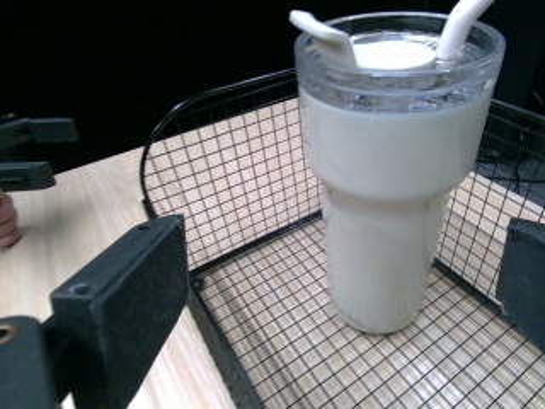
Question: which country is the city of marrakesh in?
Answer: morocco

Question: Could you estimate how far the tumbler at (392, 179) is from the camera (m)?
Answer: 0.171 metres

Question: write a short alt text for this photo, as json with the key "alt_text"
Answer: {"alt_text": "a white tumbler with a clear lid and a straw standing in a black mesh basket on a light wood table"}

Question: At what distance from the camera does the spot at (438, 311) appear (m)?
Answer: 0.291 metres

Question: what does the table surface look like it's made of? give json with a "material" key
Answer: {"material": "light wood or wood-look laminate"}

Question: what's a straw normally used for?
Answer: it's used for sipping a drink.

